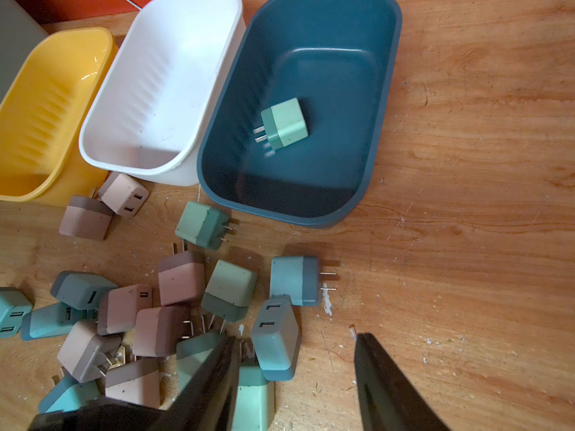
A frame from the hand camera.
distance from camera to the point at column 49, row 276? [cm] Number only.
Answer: 33.4
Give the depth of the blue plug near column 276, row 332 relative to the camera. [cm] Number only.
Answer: 18.7
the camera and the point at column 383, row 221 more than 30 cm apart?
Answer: nope
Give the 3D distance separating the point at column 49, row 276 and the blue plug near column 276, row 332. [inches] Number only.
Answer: 13.4
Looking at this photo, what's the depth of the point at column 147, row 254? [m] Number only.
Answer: 0.304
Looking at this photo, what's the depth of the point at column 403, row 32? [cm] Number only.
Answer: 29.5
